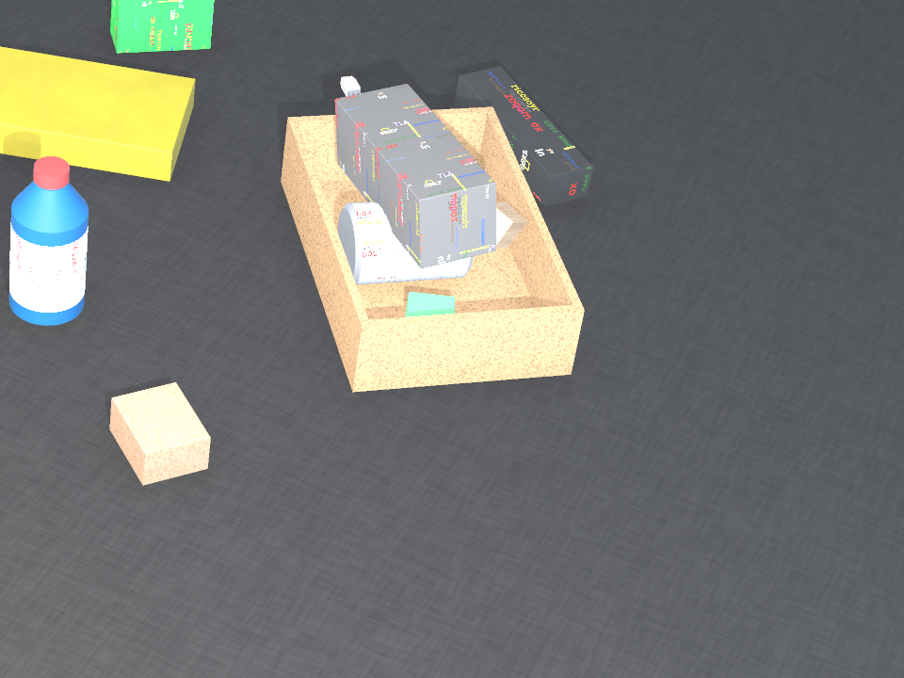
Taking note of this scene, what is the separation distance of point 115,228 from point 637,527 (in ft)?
1.875

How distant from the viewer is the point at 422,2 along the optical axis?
275.5cm

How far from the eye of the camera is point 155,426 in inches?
84.94

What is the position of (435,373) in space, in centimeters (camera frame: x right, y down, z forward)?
(-1.4, 3.0, 228.7)

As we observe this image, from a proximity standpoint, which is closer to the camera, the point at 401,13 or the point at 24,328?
the point at 24,328

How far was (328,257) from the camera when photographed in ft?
7.637

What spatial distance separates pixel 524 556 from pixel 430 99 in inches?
25.03

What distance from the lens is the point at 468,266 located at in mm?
2373

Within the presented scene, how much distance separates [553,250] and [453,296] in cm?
10.8

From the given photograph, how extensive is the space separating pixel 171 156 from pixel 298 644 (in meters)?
0.591

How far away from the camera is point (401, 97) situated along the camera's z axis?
7.898 feet

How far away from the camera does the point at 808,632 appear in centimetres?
212.6

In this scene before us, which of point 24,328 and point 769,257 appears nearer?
point 24,328

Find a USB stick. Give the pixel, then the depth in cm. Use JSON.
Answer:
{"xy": [349, 86], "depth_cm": 260.5}

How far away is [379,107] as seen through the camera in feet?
7.846

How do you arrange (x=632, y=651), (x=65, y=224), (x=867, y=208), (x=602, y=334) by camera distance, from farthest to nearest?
(x=867, y=208) → (x=602, y=334) → (x=65, y=224) → (x=632, y=651)

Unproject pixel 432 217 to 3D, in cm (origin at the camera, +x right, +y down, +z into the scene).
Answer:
(-1.7, -10.5, 226.6)

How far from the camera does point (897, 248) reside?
2536mm
